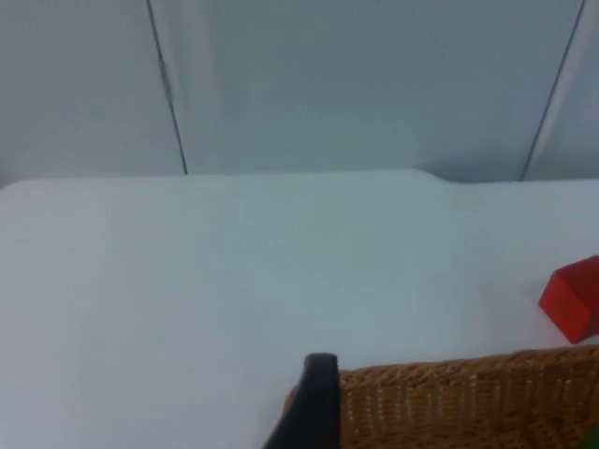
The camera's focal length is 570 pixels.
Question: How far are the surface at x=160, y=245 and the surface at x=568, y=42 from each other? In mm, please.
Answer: 450mm

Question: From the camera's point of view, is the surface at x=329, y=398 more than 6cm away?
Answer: Yes

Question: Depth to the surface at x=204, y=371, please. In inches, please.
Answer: 19.4in

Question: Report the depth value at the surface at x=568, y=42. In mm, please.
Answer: 560mm

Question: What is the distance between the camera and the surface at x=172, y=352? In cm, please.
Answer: 50.5cm

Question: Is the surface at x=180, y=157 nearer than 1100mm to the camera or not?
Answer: Yes

